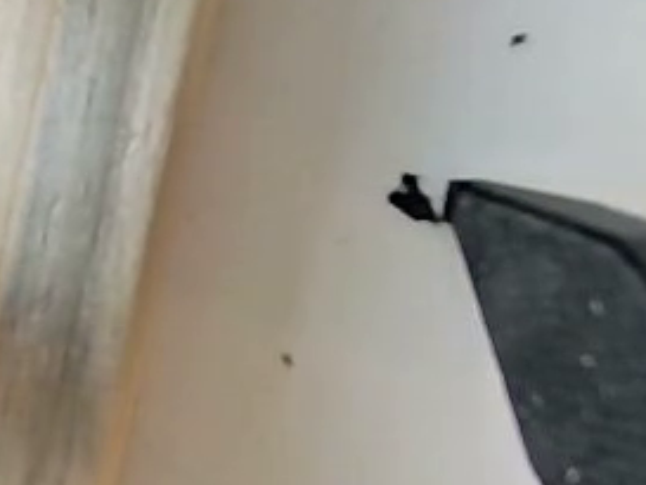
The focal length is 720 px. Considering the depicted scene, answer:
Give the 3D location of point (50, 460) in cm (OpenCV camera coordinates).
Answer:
(-3.3, 2.7, 8.7)

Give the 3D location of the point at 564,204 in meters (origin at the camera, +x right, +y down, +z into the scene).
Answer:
(0.026, -0.005, 0.086)

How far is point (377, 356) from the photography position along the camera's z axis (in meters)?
0.104

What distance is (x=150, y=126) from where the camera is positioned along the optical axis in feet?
0.278

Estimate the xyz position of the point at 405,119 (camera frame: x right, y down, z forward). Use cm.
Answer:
(1.1, -1.7, 10.2)

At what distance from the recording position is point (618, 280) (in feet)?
0.244

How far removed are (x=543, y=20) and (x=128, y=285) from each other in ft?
0.217

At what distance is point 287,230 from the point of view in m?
0.102

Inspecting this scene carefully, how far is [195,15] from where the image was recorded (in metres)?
0.085

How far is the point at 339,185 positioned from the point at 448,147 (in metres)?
0.015

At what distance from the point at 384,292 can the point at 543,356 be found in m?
0.024

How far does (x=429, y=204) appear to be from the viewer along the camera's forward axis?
104 mm

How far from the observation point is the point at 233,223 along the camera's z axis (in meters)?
0.101

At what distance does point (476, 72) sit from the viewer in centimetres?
10.3

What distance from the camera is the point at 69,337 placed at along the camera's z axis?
86 mm

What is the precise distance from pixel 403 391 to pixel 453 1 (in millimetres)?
53
